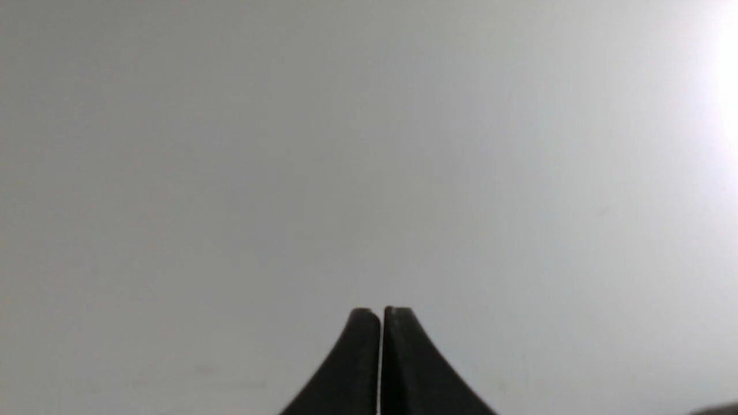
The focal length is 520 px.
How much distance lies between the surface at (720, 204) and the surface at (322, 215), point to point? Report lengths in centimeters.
Approximately 28.2 centimetres.
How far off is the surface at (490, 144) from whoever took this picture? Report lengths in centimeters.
It's about 36.3 centimetres away.
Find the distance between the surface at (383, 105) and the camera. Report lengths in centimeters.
Around 35.8 centimetres.
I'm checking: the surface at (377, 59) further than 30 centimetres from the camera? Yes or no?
Yes
